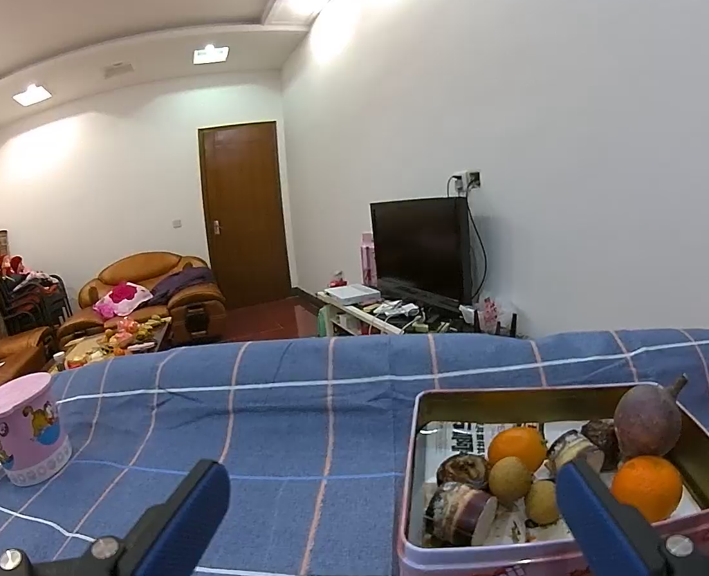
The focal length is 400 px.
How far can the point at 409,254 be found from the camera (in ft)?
6.274

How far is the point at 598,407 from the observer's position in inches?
10.05

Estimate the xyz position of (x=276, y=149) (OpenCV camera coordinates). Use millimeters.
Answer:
(-917, -1634, 4369)

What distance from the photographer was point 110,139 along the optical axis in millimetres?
3526

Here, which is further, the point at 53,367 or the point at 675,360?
the point at 53,367

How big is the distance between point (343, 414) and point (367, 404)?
0.021 meters

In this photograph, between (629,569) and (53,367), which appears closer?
(629,569)

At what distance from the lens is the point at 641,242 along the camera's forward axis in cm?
94.6

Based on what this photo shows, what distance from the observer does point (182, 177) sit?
395.8cm

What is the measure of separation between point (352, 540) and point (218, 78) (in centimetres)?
485.8

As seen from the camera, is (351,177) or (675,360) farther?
(351,177)

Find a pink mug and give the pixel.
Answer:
(22, 432)

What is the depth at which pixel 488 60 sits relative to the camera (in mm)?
1409

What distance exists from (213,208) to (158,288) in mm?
1244

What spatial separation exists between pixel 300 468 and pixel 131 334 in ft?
6.353

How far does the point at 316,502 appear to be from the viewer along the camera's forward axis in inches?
9.21

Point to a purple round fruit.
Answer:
[647, 418]

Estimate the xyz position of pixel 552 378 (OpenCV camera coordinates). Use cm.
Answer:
(16.5, 7.1, 29.2)

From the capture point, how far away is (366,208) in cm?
266.7
